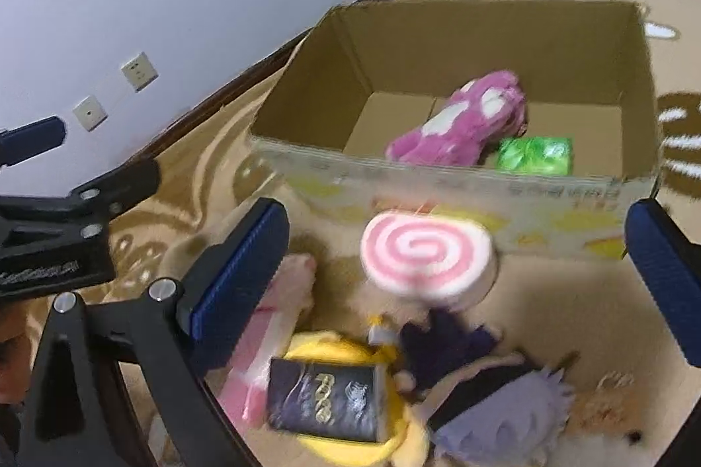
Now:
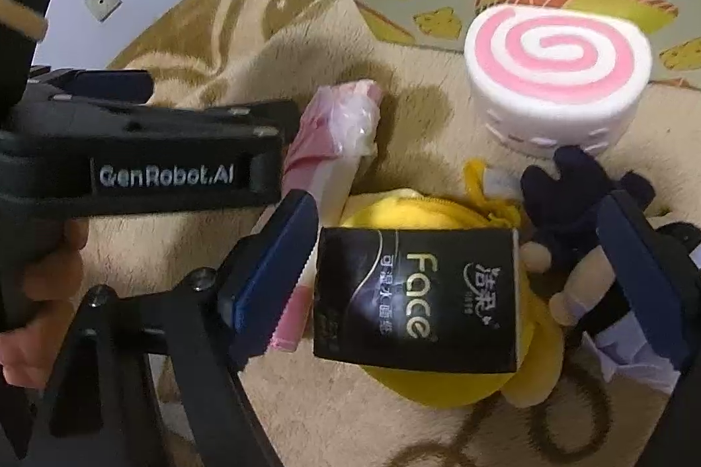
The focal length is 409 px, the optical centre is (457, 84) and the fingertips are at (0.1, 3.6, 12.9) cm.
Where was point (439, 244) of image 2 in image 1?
[334, 372]
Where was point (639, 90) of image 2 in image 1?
[478, 274]
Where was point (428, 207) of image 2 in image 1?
[339, 346]
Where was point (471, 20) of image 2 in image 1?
[368, 222]
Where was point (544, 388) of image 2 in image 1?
[417, 461]
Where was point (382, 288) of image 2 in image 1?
[303, 393]
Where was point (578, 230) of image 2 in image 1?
[433, 366]
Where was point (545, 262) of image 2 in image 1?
[412, 384]
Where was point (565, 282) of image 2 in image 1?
[425, 397]
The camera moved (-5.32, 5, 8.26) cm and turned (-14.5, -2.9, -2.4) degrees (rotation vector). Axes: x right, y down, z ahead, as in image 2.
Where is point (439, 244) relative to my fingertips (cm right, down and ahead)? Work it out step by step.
Same point in image 1: (334, 372)
Lens distortion: too large to triangulate
Estimated depth: about 11.5 cm
Right of the camera: about -0.5 cm
Down from the camera: about 4.8 cm
From the fingertips = (right, down, depth) - fingertips = (-0.5, 4.8, 11.5) - (0.1, 3.6, 12.9) = (-0.6, 1.2, -1.4) cm
Is that point where the fingertips would close? yes
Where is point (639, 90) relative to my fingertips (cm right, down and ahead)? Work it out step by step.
Same point in image 1: (478, 274)
Lens distortion: too large to triangulate
Estimated depth: about 15.0 cm
Right of the camera: about 7.2 cm
Down from the camera: about 0.2 cm
From the fingertips = (right, down, depth) - fingertips = (7.2, 0.2, 15.0) - (0.1, 3.6, 12.9) = (7.1, -3.4, 2.1) cm
Is that point where the fingertips would close? no
